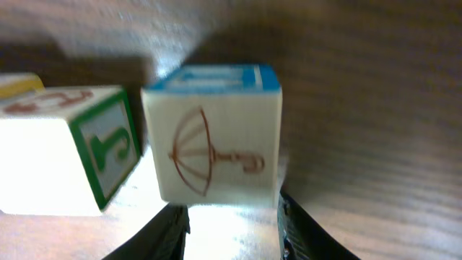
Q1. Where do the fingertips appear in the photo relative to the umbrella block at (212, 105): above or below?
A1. below

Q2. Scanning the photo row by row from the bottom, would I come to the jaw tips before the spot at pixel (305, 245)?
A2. no

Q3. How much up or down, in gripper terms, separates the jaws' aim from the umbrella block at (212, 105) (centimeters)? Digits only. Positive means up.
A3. +5.5

